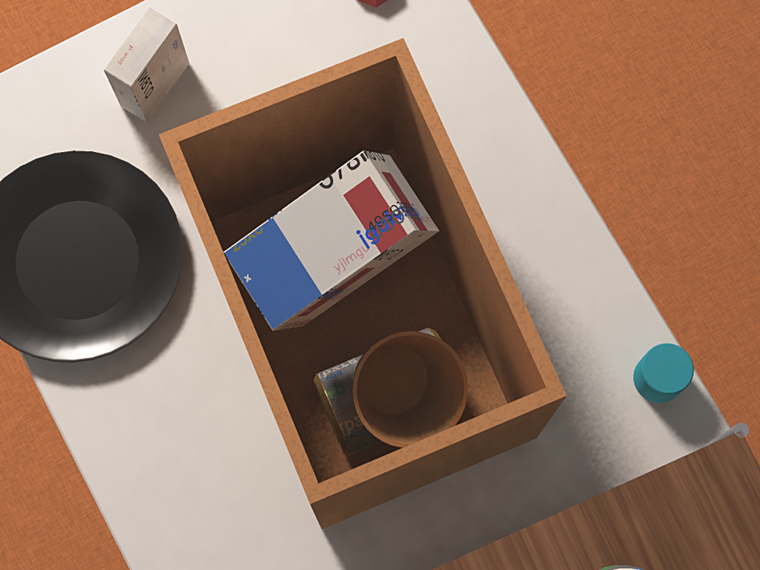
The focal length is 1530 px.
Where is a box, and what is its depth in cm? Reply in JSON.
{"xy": [330, 241], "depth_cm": 110.3}
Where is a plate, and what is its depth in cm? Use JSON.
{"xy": [84, 256], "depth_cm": 135.0}
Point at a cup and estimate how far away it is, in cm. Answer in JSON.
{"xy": [409, 388], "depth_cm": 124.4}
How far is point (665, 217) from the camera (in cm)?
226.1
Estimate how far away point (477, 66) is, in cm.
139.7
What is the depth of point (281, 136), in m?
1.228
